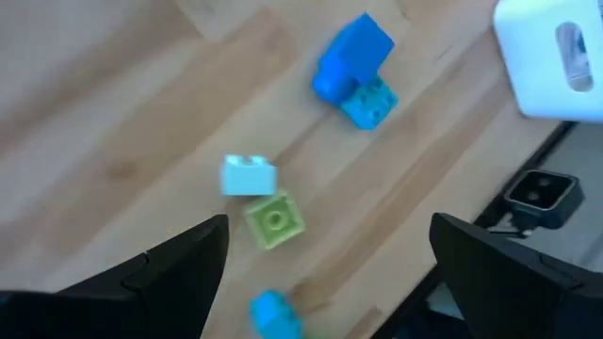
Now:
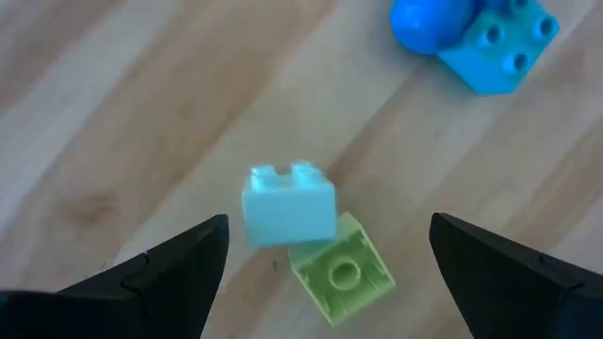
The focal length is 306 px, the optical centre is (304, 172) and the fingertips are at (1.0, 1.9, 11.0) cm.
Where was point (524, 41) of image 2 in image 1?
[378, 105]
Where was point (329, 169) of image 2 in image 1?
[273, 161]
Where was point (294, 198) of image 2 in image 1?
[254, 170]
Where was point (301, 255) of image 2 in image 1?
[253, 206]
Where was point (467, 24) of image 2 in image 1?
[352, 92]
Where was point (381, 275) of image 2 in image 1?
[297, 223]
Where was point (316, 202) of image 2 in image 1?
[265, 173]
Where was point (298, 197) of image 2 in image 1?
[256, 169]
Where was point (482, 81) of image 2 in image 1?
[361, 121]
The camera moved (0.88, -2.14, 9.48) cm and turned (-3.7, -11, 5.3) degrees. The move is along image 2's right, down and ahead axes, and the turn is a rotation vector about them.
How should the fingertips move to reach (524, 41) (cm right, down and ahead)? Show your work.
In image 1: (378, 105)
Lens distortion: small
With the camera's turn undone = (378, 105) rotated by (3.7, 11, -5.3) degrees = (438, 69)
Parallax in x = 438 - 524 = -86 px
Pixels from centre = 438 - 304 = 134 px
Depth = (focal length × move right - pixels from centre × move ahead) / parallax = (306 × 0.88 - 134 × 9.48) / (-86) = (269.28 - 1270.32) / (-86) = -1001.04 / (-86) = 11.6 cm
Right of the camera ≈ 8.5 cm
Down from the camera ≈ -5.0 cm
Offset = (right, down, depth) - fingertips = (8.5, -5.0, 11.6) - (1.0, 1.9, 11.0) = (7.5, -6.9, 0.6) cm
Would closing now pinch that exact spot? no
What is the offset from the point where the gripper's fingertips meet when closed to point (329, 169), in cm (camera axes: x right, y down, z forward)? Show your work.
In image 1: (273, 161)
Lens distortion: small
With the camera's turn undone = (273, 161) rotated by (3.7, 11, -5.3) degrees = (330, 141)
Parallax in y = 141 - 169 = -28 px
Pixels from centre = 141 - 172 = -31 px
Depth = (focal length × move down - pixels from centre × move ahead) / parallax = (306 × (-2.14) - (-31) × 9.48) / (-28) = (-654.84 - (-293.88)) / (-28) = -360.96 / (-28) = 12.9 cm
Right of the camera = (x - centre x) × depth / focal length = (329 - 304) × 12.9 / 306 = 1.1 cm
Down from the camera = (y - centre y) × depth / focal length = (169 - 172) × 12.9 / 306 = -0.1 cm
Offset = (right, down, depth) - fingertips = (1.1, -0.1, 12.9) - (1.0, 1.9, 11.0) = (0.1, -2.0, 1.9) cm
Would closing now pinch that exact spot? no
